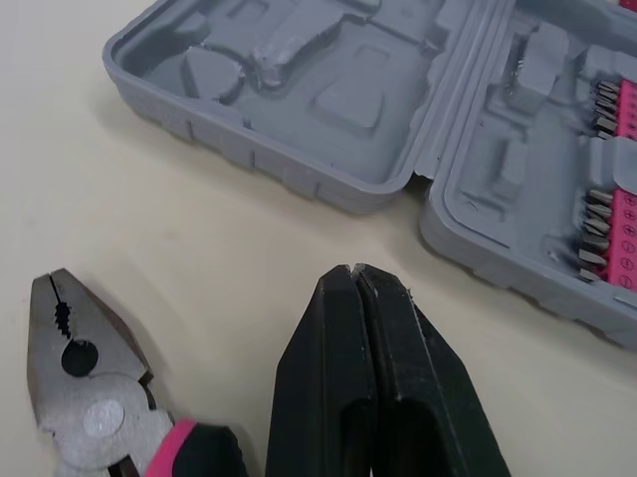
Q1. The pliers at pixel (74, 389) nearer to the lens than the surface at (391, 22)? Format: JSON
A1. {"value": true}

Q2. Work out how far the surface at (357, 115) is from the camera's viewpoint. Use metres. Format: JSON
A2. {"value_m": 0.169}

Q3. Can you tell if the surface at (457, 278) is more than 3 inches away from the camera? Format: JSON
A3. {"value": true}

